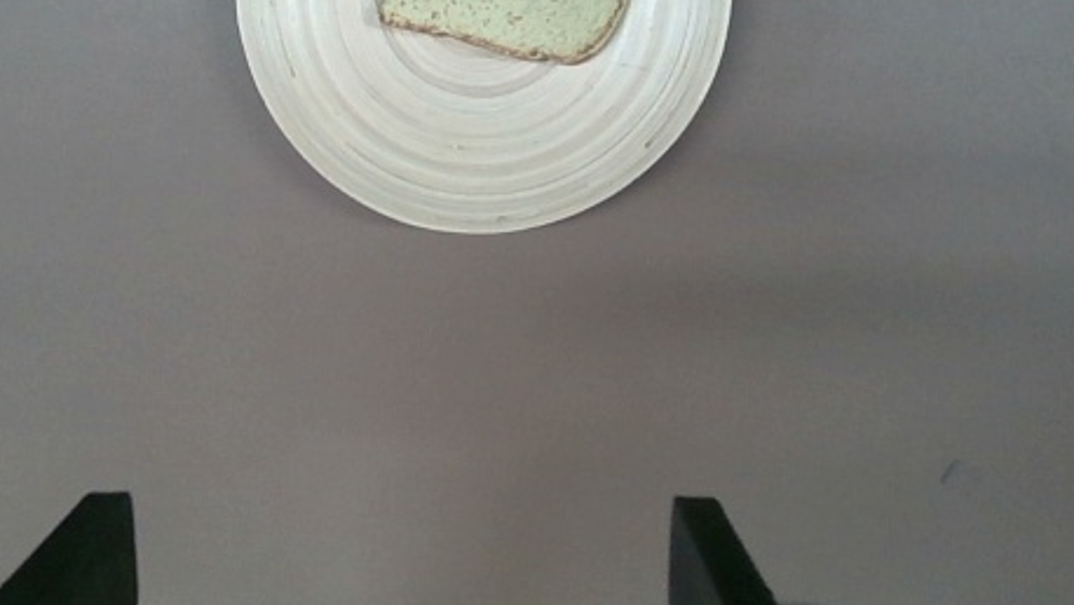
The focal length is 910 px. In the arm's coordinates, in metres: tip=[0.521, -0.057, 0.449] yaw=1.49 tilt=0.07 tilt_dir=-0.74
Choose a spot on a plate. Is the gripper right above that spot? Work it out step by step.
Plate: at (456, 137)
Where the gripper would land: (471, 212)
Gap right in the image ≈ -0.009 m
Gap up in the image ≈ 0.047 m
Image right, in the arm's axes = (cos(yaw), sin(yaw)) = (cos(1.49), sin(1.49)) = (0.081, 0.997)
Image up, in the arm's axes = (-sin(yaw), cos(yaw)) = (-0.997, 0.081)
Move = gap right × image right + gap up × image up = -0.009 × (0.081, 0.997) + 0.047 × (-0.997, 0.081) = (-0.048, -0.005) m
New position = tip + move = (0.521, -0.057) + (-0.048, -0.005) = (0.473, -0.062) m
Length of the move = √((-0.048)² + (-0.005)²) = 0.048 m
Lined up (within 0.02 m)? 0.048 ≥ 0.02, so no
